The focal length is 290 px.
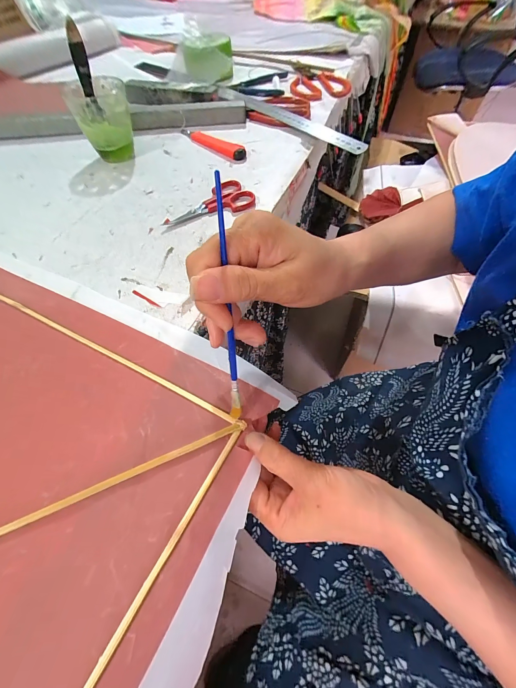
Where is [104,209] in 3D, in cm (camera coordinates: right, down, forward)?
(-20.5, -17.9, 38.5)

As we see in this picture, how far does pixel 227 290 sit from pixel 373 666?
0.439m

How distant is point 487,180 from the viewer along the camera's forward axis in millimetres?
252

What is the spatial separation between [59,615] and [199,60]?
85.7 cm

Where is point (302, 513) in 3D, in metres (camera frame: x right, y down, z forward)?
(0.032, 0.120, 0.204)

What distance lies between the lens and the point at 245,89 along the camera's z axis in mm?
557

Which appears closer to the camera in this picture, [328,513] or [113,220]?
[328,513]

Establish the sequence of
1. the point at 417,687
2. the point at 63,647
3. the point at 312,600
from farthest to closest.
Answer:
the point at 312,600, the point at 417,687, the point at 63,647

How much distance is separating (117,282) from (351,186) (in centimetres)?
103.5

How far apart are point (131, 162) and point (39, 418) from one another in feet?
1.332

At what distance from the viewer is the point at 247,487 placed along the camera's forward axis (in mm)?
209

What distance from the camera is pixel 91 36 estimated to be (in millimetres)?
756

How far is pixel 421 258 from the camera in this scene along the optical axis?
10.91 inches

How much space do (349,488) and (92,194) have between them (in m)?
0.476

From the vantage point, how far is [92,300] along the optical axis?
30.3 centimetres

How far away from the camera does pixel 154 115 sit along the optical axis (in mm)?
491

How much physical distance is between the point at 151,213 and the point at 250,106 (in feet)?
1.014

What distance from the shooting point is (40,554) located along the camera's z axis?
0.190 metres

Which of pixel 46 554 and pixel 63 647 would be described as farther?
pixel 46 554

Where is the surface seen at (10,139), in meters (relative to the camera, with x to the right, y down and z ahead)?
(-0.431, -0.356, 0.502)

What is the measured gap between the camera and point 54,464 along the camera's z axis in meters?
0.215

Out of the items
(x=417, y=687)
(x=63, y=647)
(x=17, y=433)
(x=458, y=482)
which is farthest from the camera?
(x=417, y=687)

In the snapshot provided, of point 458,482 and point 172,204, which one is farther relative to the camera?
point 172,204
